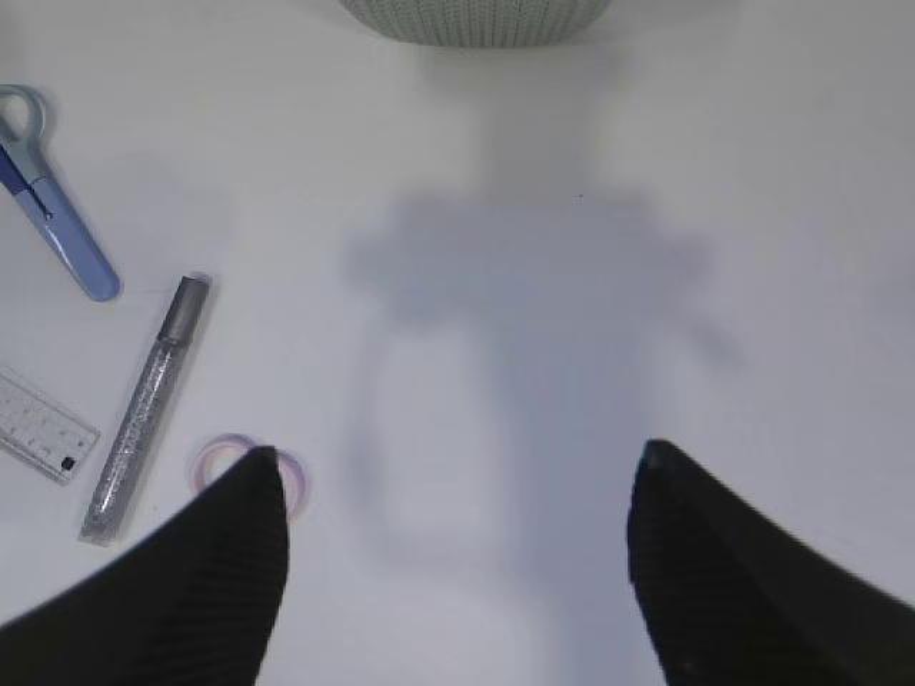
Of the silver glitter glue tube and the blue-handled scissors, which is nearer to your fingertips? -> the silver glitter glue tube
